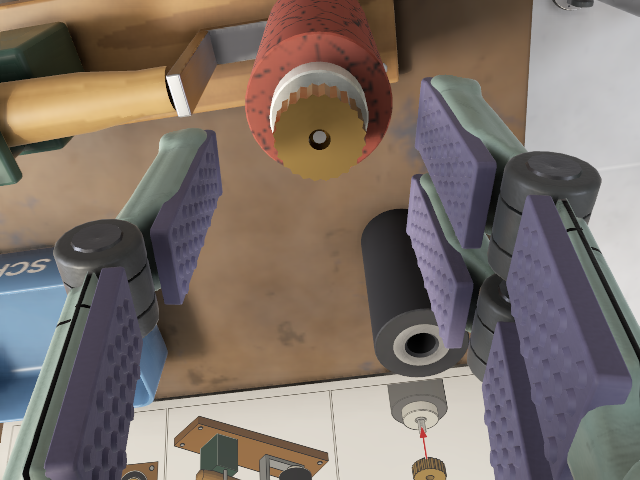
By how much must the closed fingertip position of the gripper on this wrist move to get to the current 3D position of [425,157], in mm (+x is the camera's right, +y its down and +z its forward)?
(26, -8, 1)

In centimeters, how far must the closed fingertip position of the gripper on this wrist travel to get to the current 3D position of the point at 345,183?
22.0

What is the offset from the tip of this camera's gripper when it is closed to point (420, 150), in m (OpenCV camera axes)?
(0.026, -0.011, 0.007)

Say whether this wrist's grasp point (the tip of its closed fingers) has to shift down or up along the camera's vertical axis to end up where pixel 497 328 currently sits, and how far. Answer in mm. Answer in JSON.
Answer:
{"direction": "down", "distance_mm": 27}

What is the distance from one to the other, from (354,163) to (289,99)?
0.090ft

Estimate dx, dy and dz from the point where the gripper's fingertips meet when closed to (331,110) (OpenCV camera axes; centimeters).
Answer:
(0.4, -2.6, 2.9)

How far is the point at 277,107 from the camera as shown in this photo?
0.573ft

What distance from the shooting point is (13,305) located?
0.396m

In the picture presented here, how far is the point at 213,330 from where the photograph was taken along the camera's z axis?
0.417 meters

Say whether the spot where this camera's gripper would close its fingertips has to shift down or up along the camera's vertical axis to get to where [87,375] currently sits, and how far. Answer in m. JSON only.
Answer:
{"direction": "down", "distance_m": 0.029}

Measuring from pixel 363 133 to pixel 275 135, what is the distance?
0.026m

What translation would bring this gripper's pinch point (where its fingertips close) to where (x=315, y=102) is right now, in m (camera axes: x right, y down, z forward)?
(-0.001, -0.028, 0.028)

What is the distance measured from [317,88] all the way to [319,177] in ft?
0.088

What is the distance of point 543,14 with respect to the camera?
3.570 feet

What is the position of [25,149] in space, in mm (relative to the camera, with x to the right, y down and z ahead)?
(-139, -43, 259)

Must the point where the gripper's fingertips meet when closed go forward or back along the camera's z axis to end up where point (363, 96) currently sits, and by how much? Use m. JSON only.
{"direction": "forward", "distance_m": 0.044}

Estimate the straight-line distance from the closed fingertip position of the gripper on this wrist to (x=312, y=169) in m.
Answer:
0.041

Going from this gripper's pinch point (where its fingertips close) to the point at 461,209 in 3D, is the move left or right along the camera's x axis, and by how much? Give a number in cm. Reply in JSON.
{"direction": "right", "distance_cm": 2.7}

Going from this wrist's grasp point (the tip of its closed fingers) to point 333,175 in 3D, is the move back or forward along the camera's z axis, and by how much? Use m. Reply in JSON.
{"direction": "forward", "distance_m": 0.041}

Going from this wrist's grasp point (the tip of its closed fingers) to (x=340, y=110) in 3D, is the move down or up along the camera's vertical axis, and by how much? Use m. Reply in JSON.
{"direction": "up", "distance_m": 0.026}
